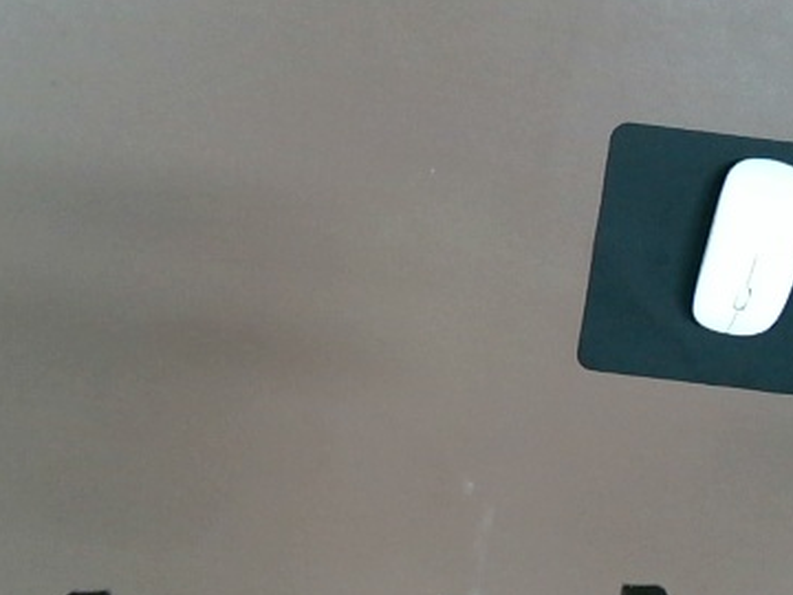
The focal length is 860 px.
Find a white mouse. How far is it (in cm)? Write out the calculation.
Position in the image: (758, 232)
Opposite edges: (733, 333), (776, 162)
Apparent size = √((776 − 733)² + (333 − 162)²) = 176 px
Real size ≈ 11.0 cm
Depth = focal length × real size / apparent size = 860 × 11.0 / 176 = 53.8 cm
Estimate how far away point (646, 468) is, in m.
0.580
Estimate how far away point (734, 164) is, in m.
0.534
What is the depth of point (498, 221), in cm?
54.9
